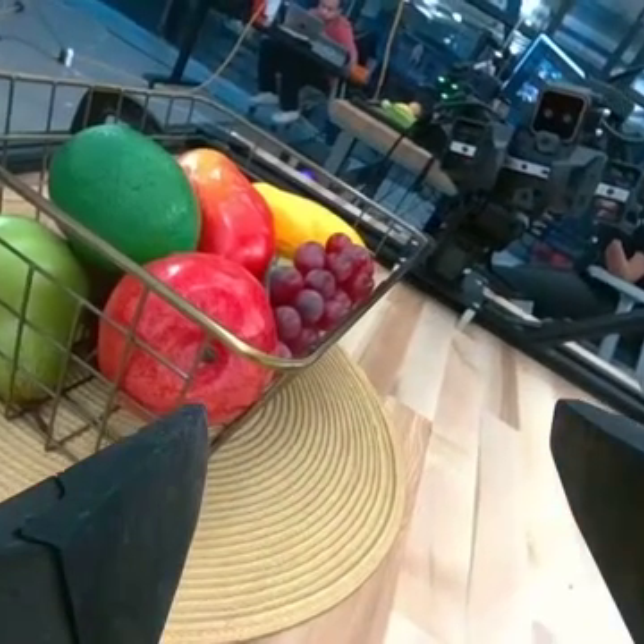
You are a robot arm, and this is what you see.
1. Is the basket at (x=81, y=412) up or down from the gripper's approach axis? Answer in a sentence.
For pointing at the basket at (x=81, y=412), the required vertical shift in the gripper frame is down.
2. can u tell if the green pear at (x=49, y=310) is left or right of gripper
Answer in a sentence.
For alignment with the green pear at (x=49, y=310), the direction of travel is left.
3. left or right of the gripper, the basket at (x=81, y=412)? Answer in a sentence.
Compared with the jaws, the basket is off to the left.
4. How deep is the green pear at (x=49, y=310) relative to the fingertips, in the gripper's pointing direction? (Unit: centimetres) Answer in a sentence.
Ignoring sideways offset, the green pear at (x=49, y=310) is ahead of the fingertips along the tool axis by 15.5 cm.
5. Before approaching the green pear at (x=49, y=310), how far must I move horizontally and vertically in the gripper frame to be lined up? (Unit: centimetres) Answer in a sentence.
To line the gripper up with the green pear at (x=49, y=310) in its own frame, it should move 13.9 cm left and 2.8 cm down.
